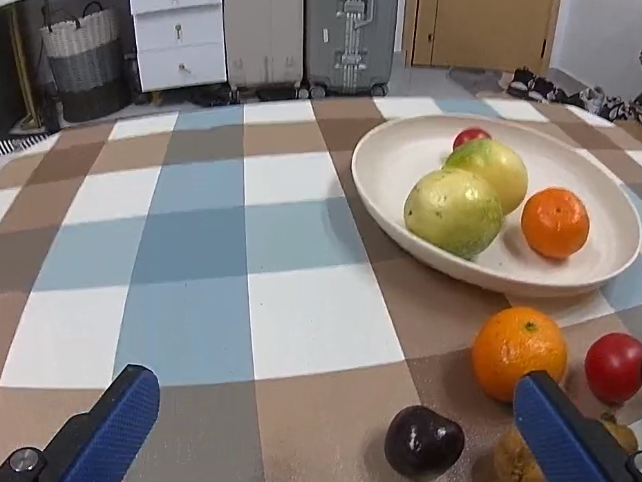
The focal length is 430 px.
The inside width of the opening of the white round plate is 0.19 m.
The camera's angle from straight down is 51°.
